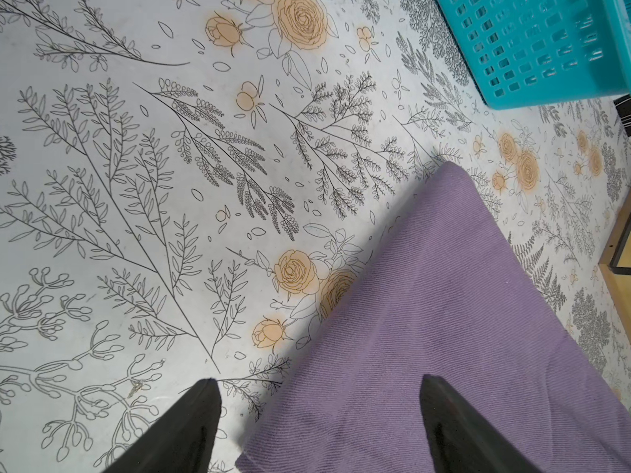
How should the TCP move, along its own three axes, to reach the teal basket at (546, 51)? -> right: 172 mm, up: 114 mm and forward: 170 mm
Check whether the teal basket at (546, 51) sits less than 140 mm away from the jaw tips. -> no
